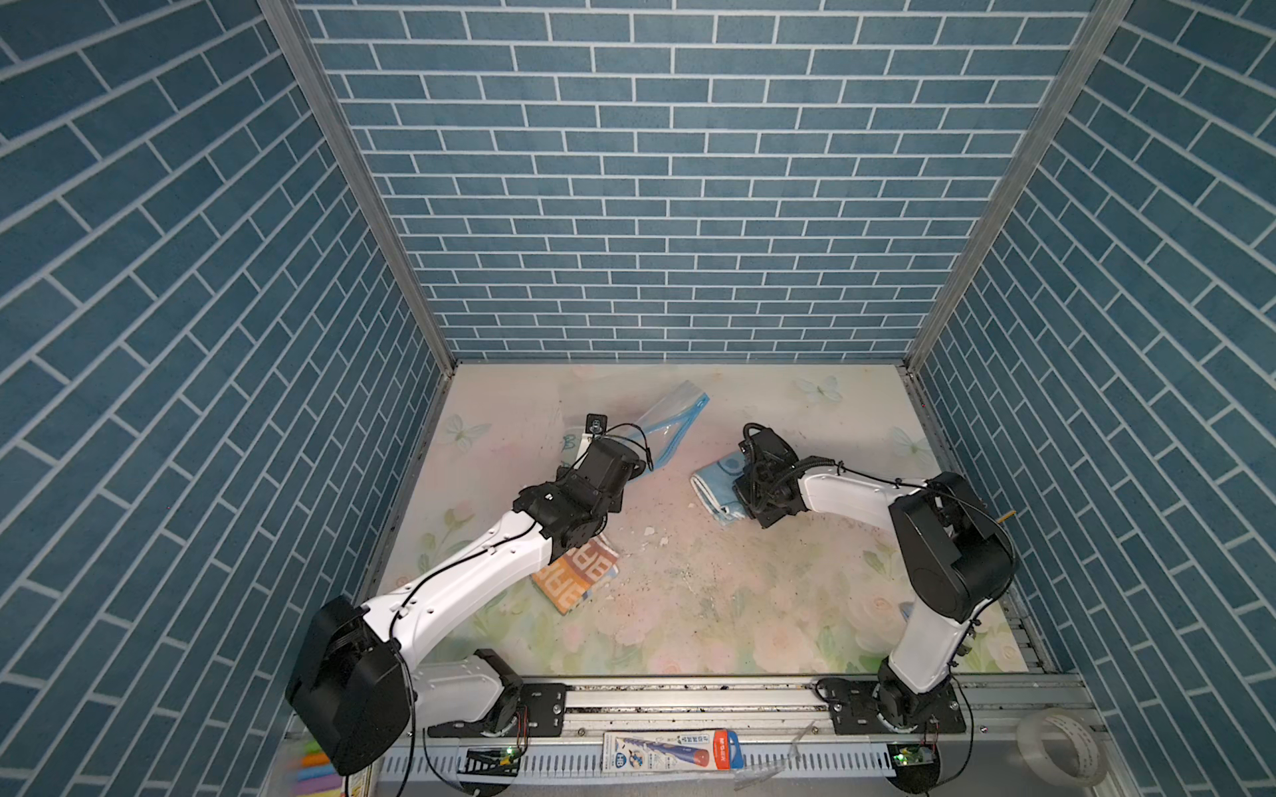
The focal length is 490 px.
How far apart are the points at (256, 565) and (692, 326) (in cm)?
91.4
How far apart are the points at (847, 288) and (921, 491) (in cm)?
68.6
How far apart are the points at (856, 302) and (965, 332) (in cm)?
23.9
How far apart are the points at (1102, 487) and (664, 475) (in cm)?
72.0
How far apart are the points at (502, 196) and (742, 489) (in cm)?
71.7
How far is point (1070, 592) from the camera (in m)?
0.799
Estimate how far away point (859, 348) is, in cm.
125.2
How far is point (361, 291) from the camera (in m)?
0.924
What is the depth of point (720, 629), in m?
0.835
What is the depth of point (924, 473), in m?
1.048
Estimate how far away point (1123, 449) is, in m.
0.705
